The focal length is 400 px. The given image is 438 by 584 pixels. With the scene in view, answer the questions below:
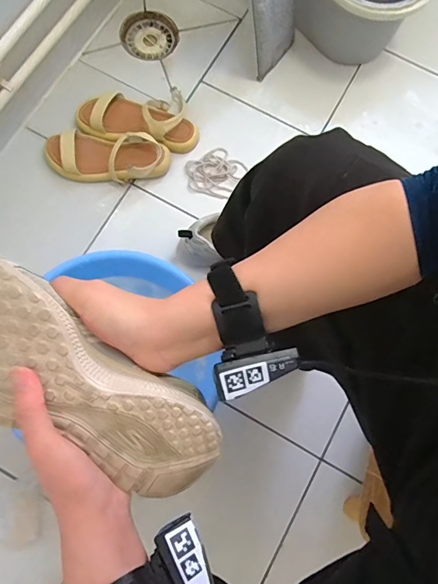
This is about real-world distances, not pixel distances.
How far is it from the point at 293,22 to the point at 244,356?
35.61 inches

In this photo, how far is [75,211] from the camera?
3.197ft

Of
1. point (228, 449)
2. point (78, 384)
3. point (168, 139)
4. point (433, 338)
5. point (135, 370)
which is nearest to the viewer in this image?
point (78, 384)

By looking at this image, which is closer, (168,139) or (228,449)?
(228,449)

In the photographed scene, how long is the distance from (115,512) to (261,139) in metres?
0.80

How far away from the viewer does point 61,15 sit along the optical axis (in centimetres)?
89.4

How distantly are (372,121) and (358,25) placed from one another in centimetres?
20.1

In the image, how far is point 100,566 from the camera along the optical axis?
273 mm

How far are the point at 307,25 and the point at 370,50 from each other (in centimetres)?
15.6

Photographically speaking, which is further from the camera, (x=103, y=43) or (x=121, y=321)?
(x=103, y=43)

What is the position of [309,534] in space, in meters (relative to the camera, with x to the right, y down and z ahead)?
(0.169, 0.451, 0.751)

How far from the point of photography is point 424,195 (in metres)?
0.29

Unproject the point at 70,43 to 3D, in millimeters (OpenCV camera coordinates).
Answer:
(-339, -567, 924)

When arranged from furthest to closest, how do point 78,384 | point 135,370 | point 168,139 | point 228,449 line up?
point 168,139 > point 228,449 > point 135,370 > point 78,384

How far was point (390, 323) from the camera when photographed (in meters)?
0.38

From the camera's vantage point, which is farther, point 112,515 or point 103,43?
point 103,43

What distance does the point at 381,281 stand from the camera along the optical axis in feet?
0.99

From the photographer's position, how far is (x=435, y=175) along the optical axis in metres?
0.29

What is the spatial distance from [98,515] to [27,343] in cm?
13.3

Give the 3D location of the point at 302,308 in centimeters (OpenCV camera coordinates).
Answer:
(6.5, 1.3, 31.2)

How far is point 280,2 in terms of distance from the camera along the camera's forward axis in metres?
0.83

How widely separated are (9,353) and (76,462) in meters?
0.09

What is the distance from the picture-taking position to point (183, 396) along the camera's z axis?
0.31 meters
